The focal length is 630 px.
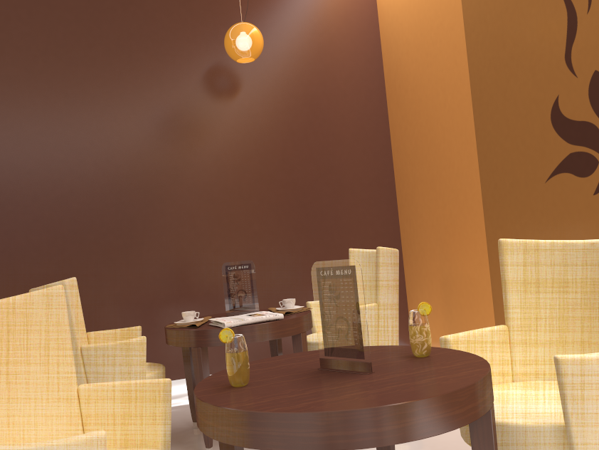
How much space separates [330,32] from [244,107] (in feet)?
3.36

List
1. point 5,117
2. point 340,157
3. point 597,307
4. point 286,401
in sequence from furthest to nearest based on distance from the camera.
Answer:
point 340,157 → point 5,117 → point 597,307 → point 286,401

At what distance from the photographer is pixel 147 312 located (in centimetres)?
498

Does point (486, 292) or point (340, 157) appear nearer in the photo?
point (486, 292)

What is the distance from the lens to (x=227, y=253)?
5203 mm

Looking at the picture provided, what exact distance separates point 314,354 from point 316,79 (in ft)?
12.0

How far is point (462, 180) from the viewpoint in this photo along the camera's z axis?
4.32 m

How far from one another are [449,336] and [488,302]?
187cm

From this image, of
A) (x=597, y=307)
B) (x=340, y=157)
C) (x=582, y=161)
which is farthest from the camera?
(x=340, y=157)

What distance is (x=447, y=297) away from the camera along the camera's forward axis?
471 centimetres

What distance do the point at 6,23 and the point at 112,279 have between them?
2.08m

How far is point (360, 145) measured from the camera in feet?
18.1

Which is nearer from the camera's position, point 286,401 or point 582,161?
point 286,401

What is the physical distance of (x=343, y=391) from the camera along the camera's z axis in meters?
1.64

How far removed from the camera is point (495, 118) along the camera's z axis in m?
3.83

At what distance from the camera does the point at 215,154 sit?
523cm

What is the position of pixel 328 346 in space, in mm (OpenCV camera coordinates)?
(89, 376, 1951)

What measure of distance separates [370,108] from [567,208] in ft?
8.60

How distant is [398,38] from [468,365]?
12.9 ft

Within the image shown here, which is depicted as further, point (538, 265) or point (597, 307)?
point (538, 265)

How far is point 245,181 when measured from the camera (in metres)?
5.28

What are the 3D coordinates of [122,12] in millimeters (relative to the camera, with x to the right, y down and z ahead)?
(-1420, -1704, 5075)

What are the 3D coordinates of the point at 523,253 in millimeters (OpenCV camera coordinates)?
(886, 114, 2514)
